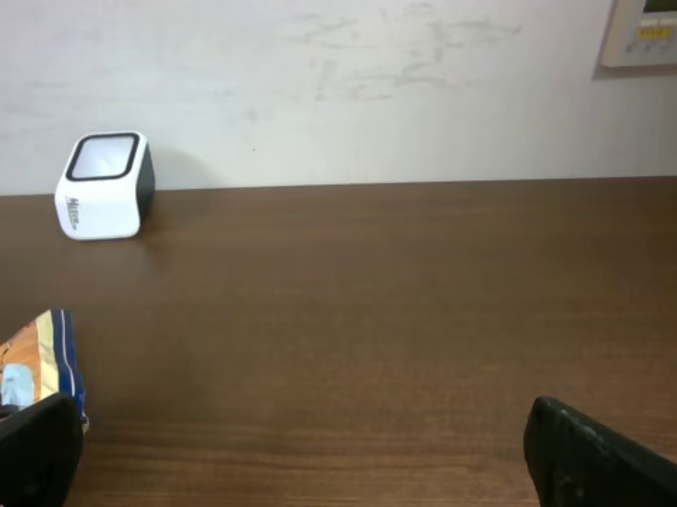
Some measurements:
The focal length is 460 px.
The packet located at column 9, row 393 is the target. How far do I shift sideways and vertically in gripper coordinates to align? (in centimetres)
15.2 centimetres left, 9.3 centimetres down.
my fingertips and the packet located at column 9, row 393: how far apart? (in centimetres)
Approximately 20.9 centimetres.
